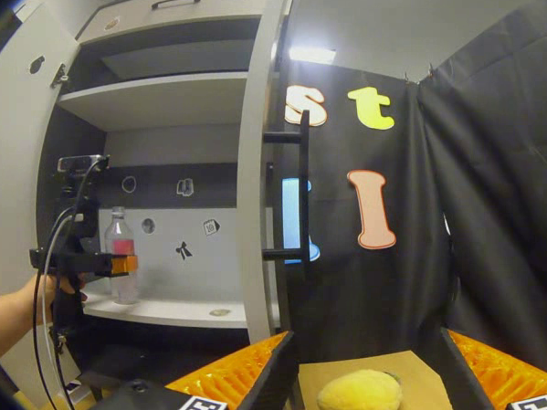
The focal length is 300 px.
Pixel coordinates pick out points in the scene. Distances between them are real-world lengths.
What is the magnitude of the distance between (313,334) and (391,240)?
0.463 meters

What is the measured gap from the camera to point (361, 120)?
1105 millimetres

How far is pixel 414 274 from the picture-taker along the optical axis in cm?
94.5

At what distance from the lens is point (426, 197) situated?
40.38 inches

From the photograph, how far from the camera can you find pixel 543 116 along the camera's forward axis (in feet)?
1.612

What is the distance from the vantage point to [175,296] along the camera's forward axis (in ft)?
2.097

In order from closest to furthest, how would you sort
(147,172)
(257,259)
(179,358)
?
(257,259) < (179,358) < (147,172)

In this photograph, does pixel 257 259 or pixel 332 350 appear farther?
pixel 332 350

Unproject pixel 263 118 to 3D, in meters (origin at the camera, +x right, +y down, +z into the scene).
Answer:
(-0.010, -0.070, 0.204)

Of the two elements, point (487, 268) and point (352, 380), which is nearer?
point (352, 380)

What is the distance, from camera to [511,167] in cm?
63.9

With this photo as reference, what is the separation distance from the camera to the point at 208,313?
1.682 feet

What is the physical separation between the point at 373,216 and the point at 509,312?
0.581m

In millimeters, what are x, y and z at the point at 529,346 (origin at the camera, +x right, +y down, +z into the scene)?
(676, 472, 489)

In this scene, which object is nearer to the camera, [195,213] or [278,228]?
[278,228]

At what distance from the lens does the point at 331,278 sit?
35.85 inches

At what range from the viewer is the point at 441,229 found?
3.202 feet

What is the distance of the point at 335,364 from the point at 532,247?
0.764 m

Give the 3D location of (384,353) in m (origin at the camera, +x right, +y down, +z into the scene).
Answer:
(0.372, 0.635, 0.894)

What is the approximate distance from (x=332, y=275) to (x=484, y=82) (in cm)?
93.6

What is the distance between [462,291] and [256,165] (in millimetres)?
1048

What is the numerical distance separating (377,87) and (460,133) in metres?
0.505

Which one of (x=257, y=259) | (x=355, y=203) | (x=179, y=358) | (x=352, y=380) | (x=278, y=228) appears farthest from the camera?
(x=355, y=203)
